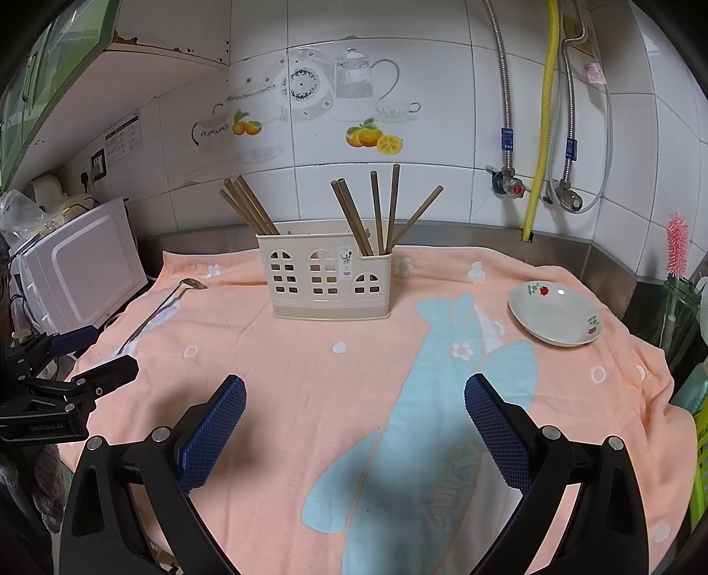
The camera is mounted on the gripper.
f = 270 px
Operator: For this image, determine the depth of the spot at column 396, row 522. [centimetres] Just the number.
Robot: 17.7
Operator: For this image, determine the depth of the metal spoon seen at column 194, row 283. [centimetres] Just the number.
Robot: 50.4
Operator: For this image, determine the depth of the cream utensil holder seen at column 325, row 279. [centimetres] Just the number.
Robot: 39.3
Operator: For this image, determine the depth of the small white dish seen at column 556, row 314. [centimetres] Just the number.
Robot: 39.0
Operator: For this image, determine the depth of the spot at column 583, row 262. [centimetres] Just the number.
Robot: 44.1
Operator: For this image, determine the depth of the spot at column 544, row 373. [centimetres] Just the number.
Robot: 29.9
